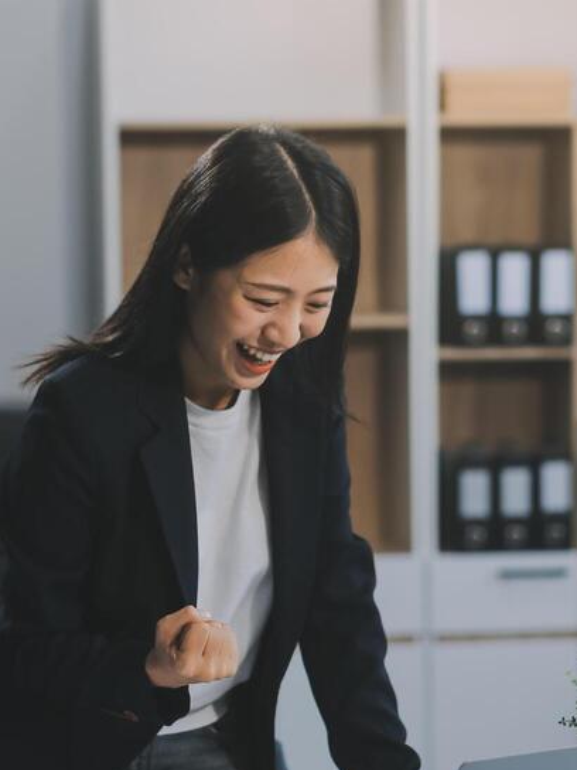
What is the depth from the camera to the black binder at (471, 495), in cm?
414.5
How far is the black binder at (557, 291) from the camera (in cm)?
416.4
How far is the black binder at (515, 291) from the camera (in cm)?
415.6
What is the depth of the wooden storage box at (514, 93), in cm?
421.1
